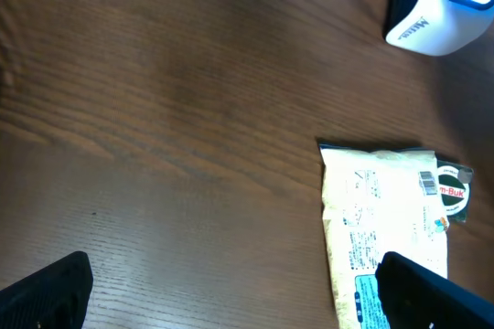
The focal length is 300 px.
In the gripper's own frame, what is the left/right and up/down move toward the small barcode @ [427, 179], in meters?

0.198 m right, then 0.072 m down.

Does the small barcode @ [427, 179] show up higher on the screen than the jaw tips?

Yes.

